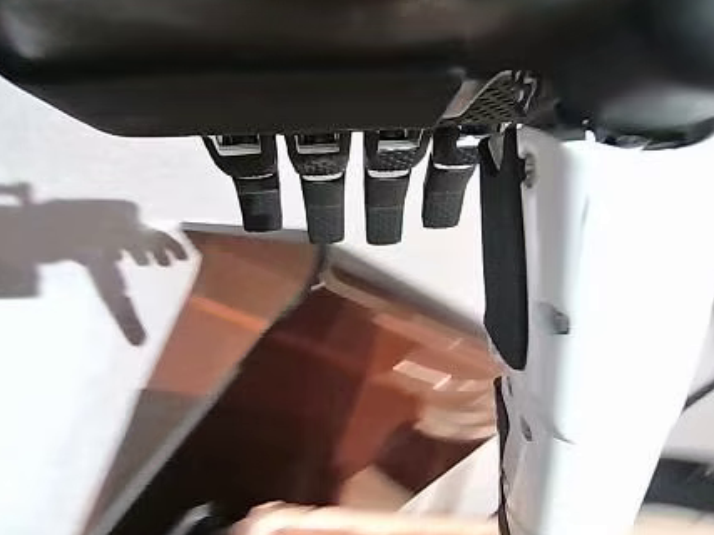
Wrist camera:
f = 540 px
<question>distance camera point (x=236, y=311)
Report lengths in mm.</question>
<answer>~636 millimeters</answer>
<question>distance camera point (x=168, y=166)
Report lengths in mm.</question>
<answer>~607 millimeters</answer>
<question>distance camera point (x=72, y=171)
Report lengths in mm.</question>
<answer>~549 millimeters</answer>
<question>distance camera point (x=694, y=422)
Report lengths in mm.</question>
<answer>~1240 millimeters</answer>
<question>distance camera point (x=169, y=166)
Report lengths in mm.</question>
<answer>~607 millimeters</answer>
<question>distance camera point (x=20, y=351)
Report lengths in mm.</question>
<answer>~508 millimeters</answer>
